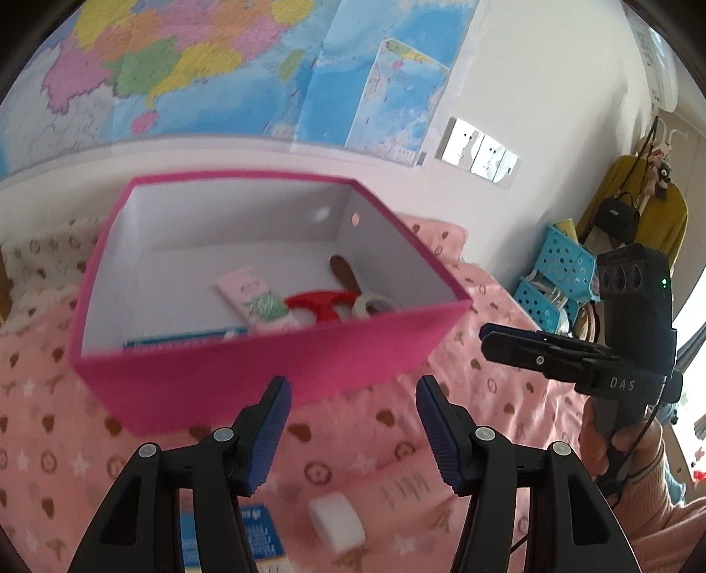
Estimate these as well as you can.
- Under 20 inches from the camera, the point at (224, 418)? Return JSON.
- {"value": true}
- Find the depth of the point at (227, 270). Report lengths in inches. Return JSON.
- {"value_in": 11.9}
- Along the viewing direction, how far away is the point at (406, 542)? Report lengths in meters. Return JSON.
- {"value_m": 0.132}
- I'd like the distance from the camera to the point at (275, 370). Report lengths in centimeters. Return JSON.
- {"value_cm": 15.5}
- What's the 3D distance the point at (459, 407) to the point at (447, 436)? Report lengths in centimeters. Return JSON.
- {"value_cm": 1.7}
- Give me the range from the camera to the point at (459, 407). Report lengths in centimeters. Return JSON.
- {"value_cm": 8.6}
